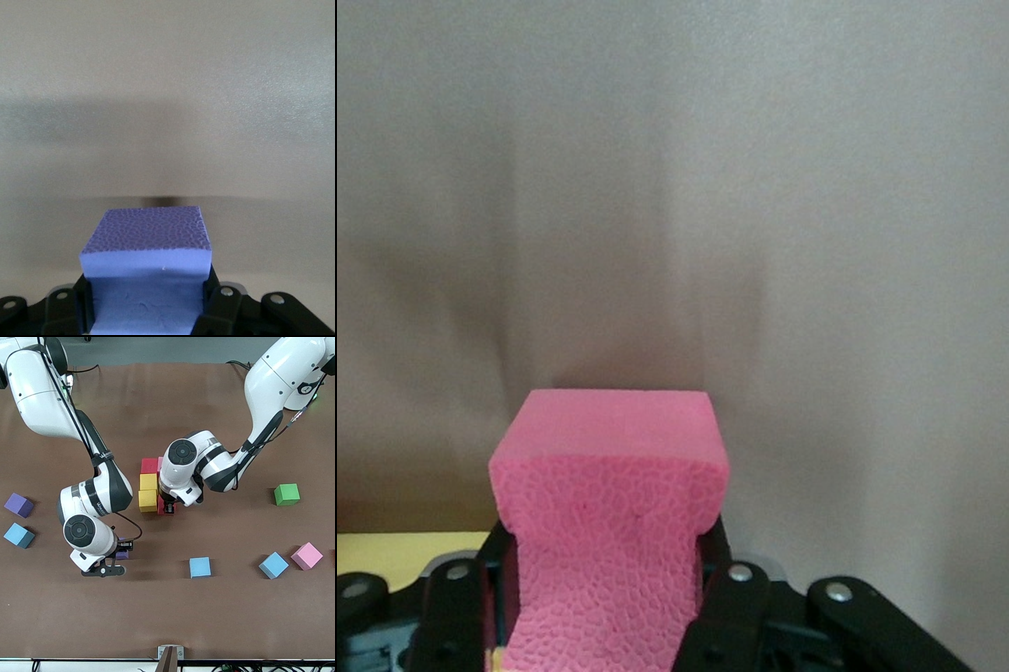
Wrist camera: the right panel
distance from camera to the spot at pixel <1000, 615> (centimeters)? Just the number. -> 22
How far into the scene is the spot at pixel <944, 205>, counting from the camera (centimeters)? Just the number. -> 17
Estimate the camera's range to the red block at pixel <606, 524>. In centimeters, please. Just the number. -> 13
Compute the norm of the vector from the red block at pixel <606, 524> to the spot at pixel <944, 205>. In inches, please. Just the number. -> 6
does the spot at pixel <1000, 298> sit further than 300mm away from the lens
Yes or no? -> No.
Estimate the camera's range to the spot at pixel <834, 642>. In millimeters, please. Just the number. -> 102
